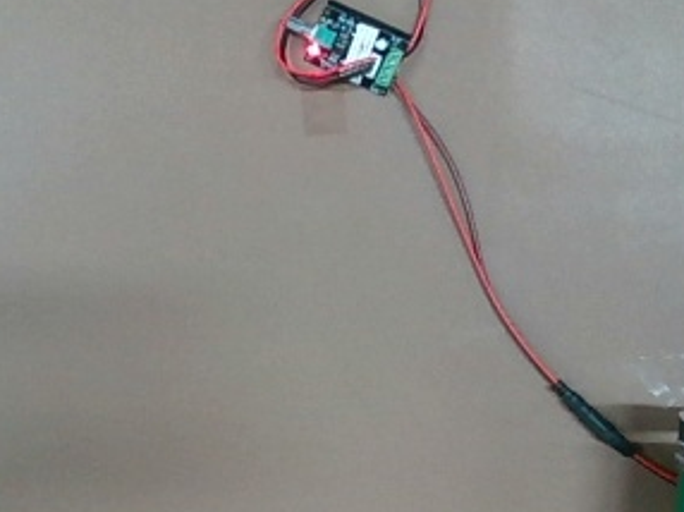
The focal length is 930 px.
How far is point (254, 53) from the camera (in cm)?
50.5
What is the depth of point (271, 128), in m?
0.511
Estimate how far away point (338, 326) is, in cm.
52.6
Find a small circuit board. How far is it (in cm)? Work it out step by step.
Location: (350, 37)
Endpoints: (315, 28), (397, 67)
Span in the image = sqrt((397 - 315)^2 + (67 - 28)^2) = 91 px
Real span: about 4.8 cm
Depth = focal length * real span / span in the image = 930 * 4.8 / 91 = 49.1 cm
